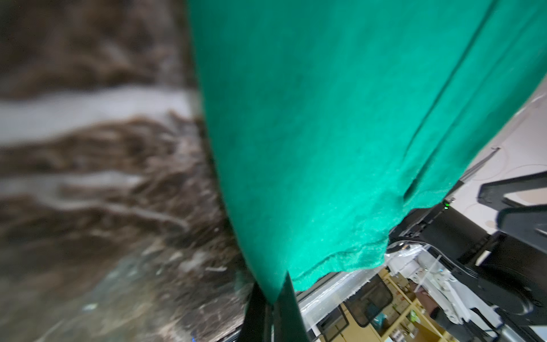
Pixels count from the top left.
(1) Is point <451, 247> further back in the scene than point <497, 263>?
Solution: Yes
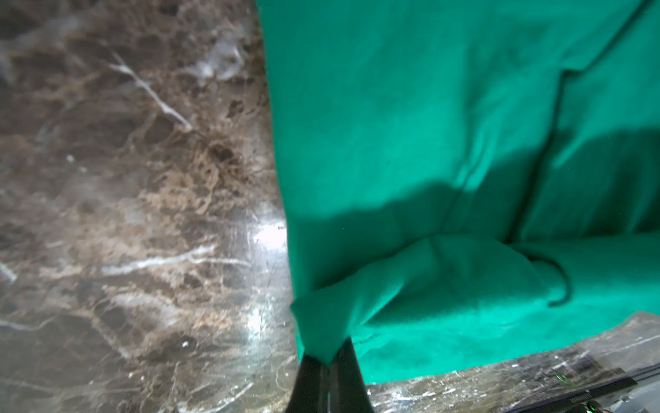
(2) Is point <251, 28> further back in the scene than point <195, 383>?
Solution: No
